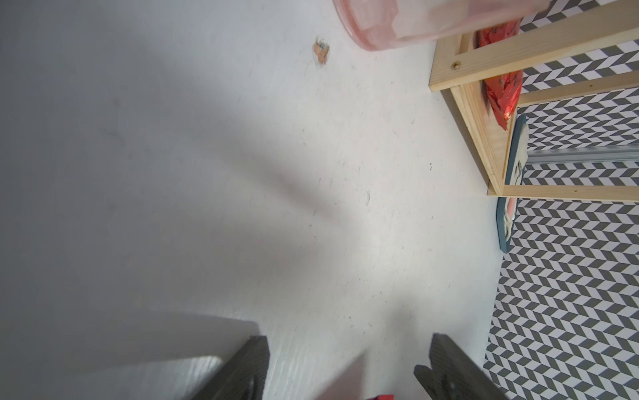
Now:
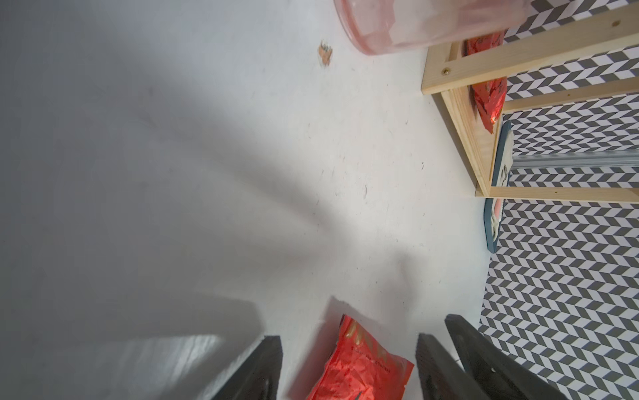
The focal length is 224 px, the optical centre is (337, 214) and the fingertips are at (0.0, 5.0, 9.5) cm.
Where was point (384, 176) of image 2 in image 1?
[388, 180]
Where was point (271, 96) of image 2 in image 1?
[260, 101]
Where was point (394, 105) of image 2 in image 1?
[399, 104]
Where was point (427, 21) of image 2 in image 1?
[434, 11]
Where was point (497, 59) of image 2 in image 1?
[513, 50]
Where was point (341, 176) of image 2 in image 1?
[341, 183]
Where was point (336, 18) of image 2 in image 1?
[333, 13]
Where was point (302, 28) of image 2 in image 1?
[295, 25]
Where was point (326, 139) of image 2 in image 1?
[323, 144]
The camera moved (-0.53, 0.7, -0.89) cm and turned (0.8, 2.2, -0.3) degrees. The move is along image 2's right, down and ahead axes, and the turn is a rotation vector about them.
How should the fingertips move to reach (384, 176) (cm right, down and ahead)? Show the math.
In image 1: (388, 180)
Lens distortion: small
Corrected for the turn = (388, 180) rotated by (-0.8, -2.2, 0.3) degrees = (379, 184)
Parallax in y = 184 - 176 = 8 px, too small to triangulate
Depth ≈ 17.6 cm
Right of the camera ≈ 3.6 cm
Down from the camera ≈ -2.8 cm
From the fingertips = (right, down, depth) - fingertips = (3.6, -2.8, 17.6) - (0.0, 5.0, 9.5) = (3.6, -7.8, 8.1) cm
Is that point where the fingertips would close? no
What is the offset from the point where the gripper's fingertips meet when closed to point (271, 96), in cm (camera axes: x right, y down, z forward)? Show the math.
In image 1: (260, 101)
Lens distortion: small
Corrected for the turn = (260, 101) rotated by (-0.8, -2.2, 0.3) degrees = (251, 103)
Parallax in x = 251 - 271 = -20 px
Pixels from centre = 251 - 337 = -86 px
Depth = (focal length * move right - pixels from centre * move ahead) / parallax = (224 * (-0.53) - (-86) * (-0.89)) / (-20) = (-118.72 - 76.54) / (-20) = -195.26 / (-20) = 9.8 cm
Right of the camera ≈ -2.9 cm
Down from the camera ≈ -4.9 cm
From the fingertips = (right, down, depth) - fingertips = (-2.9, -4.9, 9.8) - (0.0, 5.0, 9.5) = (-2.9, -9.9, 0.3) cm
Is that point where the fingertips would close? no
